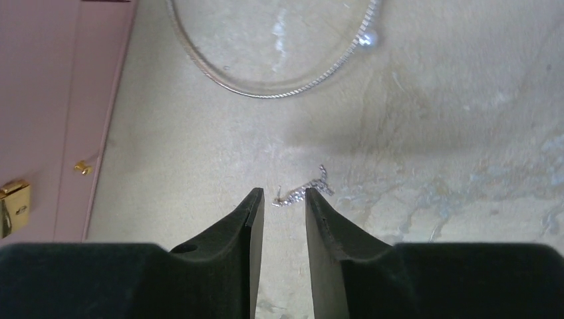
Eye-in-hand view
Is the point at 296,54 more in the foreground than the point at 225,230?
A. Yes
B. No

B

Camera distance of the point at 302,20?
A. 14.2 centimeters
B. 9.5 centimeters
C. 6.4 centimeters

A

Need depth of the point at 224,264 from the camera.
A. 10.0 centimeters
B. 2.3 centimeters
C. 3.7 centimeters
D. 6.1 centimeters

D

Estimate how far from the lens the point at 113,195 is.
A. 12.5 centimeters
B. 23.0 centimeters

B

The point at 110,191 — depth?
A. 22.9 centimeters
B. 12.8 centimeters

A

